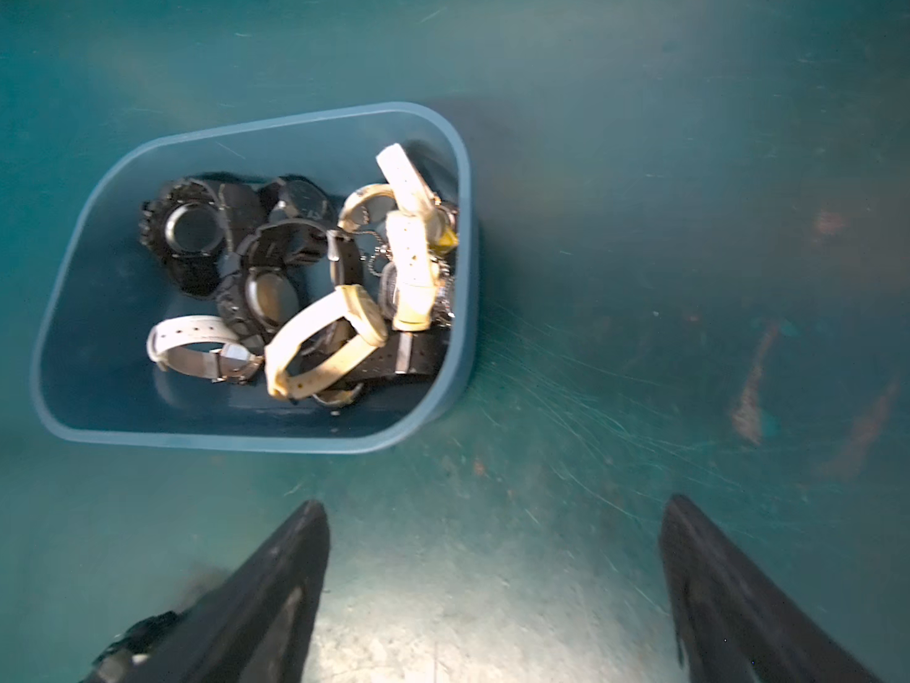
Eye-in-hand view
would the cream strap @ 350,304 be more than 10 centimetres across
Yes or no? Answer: no
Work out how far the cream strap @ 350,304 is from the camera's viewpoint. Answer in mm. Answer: about 209 millimetres
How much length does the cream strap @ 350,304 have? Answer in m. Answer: about 0.067 metres
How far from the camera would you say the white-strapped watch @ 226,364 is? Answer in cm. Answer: about 25.0 centimetres
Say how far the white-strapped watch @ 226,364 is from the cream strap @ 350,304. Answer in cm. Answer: about 10.2 centimetres
